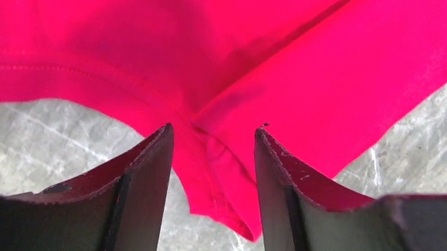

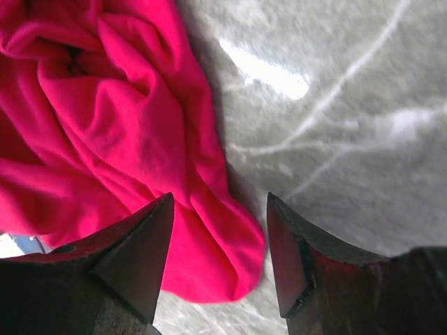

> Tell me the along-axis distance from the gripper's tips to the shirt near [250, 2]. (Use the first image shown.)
Around 0.069 m.
